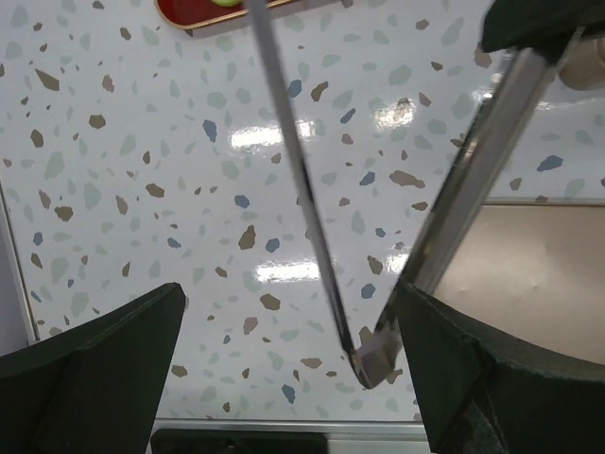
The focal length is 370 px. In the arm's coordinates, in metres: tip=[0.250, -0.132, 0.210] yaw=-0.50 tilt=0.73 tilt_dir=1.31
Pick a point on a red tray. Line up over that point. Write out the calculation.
Red tray: at (190, 16)
Where the gripper would land: (341, 228)
Gap right in the picture ≈ -0.140 m
Gap up in the picture ≈ 0.191 m
Picture right, in the arm's axes = (cos(yaw), sin(yaw)) = (cos(-0.50), sin(-0.50)) = (0.878, -0.479)
Picture up, in the arm's axes = (-sin(yaw), cos(yaw)) = (0.479, 0.878)
Move = gap right × picture right + gap up × picture up = -0.140 × (0.878, -0.479) + 0.191 × (0.479, 0.878) = (-0.031, 0.235) m
Goal = tip + move = (0.250, -0.132) + (-0.031, 0.235) = (0.219, 0.103) m
Length of the move = √((-0.031)² + 0.235²) = 0.237 m
Lined up to begin with (within 0.02 m)? 0.237 ≥ 0.02, so no
